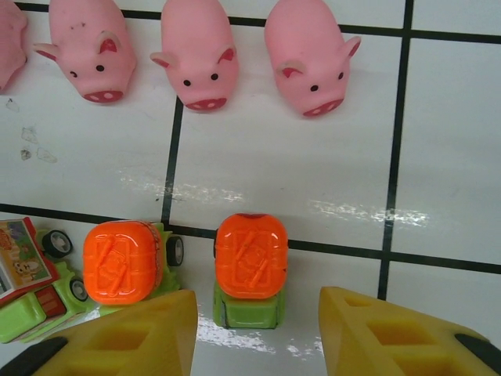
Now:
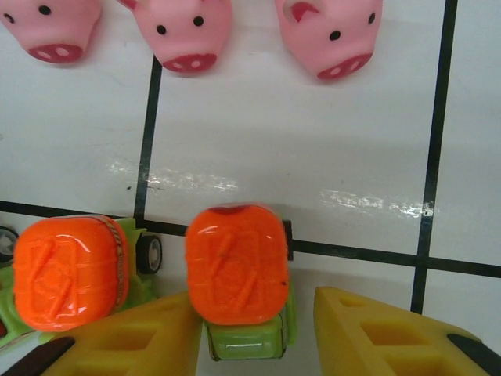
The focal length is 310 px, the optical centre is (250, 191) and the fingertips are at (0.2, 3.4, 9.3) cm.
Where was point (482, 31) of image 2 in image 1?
[428, 81]
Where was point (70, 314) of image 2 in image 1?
[125, 290]
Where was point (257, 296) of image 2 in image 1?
[266, 277]
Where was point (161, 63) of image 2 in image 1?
[184, 104]
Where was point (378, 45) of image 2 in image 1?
[349, 89]
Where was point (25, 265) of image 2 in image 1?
[92, 255]
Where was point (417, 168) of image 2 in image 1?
[381, 183]
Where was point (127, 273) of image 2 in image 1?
[161, 264]
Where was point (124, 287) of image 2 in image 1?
[160, 274]
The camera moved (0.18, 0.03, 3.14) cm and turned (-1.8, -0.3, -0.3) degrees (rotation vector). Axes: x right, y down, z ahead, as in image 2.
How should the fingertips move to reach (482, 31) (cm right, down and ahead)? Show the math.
In image 1: (428, 81)
Lens distortion: small
Corrected for the turn = (428, 81) rotated by (1.8, 0.3, 0.3) degrees = (433, 71)
Parallax in x = 433 - 482 = -49 px
Pixels from centre = 433 - 250 = 183 px
Depth = (focal length * move right - pixels from centre * move ahead) / parallax = (310 * 0.18 - 183 * 3.14) / (-49) = (55.8 - 574.62) / (-49) = -518.82 / (-49) = 10.6 cm
Right of the camera = (x - centre x) * depth / focal length = (482 - 250) * 10.6 / 310 = 7.9 cm
Down from the camera = (y - centre y) * depth / focal length = (31 - 191) * 10.6 / 310 = -5.5 cm
Offset = (right, down, depth) - fingertips = (7.9, -5.5, 10.6) - (0.2, 3.4, 9.3) = (7.7, -8.9, 1.3) cm
Would closing now pinch that exact spot? no
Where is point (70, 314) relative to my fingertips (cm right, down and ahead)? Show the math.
In image 1: (125, 290)
Lens distortion: small
Corrected for the turn = (125, 290) rotated by (1.8, 0.3, 0.3) degrees = (128, 279)
Parallax in x = 128 - 70 = 58 px
Pixels from centre = 128 - 250 = -122 px
Depth = (focal length * move right - pixels from centre * move ahead) / parallax = (310 * 0.18 - (-122) * 3.14) / 58 = (55.8 - (-383.08)) / 58 = 438.88 / 58 = 7.6 cm
Right of the camera = (x - centre x) * depth / focal length = (70 - 250) * 7.6 / 310 = -4.4 cm
Down from the camera = (y - centre y) * depth / focal length = (314 - 191) * 7.6 / 310 = 3.0 cm
Offset = (right, down, depth) - fingertips = (-4.4, 3.0, 7.6) - (0.2, 3.4, 9.3) = (-4.6, -0.4, -1.7) cm
Would closing now pinch that exact spot? maybe
